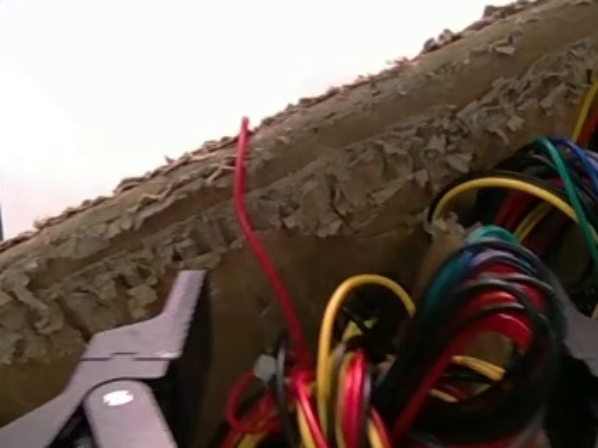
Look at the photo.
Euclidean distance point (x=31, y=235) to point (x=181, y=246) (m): 0.04
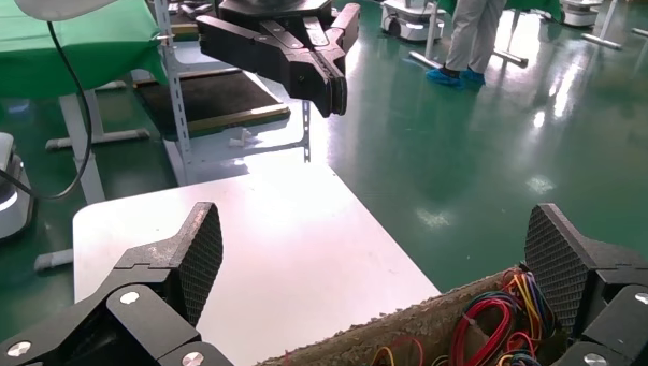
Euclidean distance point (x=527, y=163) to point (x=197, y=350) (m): 2.60
